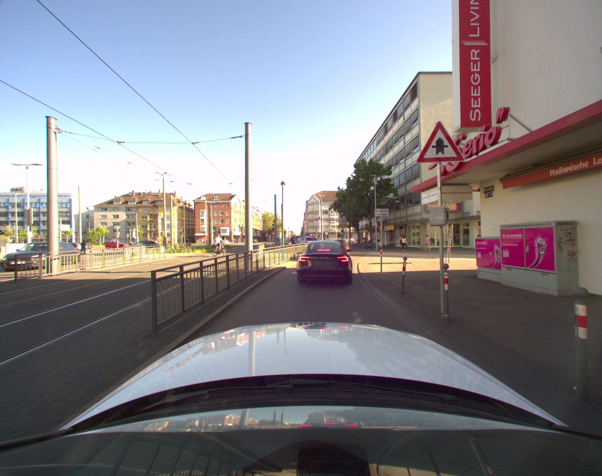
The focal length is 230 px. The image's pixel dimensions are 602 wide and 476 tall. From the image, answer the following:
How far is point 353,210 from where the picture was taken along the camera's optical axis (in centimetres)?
2797

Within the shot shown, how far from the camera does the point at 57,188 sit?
371 inches

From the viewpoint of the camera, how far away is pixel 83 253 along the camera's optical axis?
33.4ft

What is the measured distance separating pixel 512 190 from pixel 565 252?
2.31m

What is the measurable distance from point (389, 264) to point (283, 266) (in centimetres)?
568

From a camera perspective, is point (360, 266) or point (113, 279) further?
point (360, 266)

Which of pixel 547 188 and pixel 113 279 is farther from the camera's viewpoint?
pixel 113 279

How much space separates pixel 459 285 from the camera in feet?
21.5

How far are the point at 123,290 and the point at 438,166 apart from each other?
331 inches

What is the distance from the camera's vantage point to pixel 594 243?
4884 millimetres

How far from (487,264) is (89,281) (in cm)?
1360

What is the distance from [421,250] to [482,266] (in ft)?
55.4

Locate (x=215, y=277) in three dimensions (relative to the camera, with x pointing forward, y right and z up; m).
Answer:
(5.41, -2.15, -0.96)

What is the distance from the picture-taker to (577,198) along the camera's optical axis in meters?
5.19

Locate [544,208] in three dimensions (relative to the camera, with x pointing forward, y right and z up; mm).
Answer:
(5879, 6248, 736)

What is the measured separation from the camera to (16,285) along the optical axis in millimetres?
7441

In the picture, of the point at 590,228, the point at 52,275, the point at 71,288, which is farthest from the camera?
the point at 52,275

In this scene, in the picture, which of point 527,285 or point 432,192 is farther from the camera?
point 432,192

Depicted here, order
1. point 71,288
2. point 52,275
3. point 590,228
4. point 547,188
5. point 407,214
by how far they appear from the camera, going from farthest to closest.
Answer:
point 407,214 → point 52,275 → point 71,288 → point 547,188 → point 590,228

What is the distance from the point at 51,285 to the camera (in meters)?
7.35

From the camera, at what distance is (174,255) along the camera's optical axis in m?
19.6

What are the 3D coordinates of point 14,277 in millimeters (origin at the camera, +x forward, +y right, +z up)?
(9188, -11840, -1659)

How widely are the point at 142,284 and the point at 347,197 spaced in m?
29.2
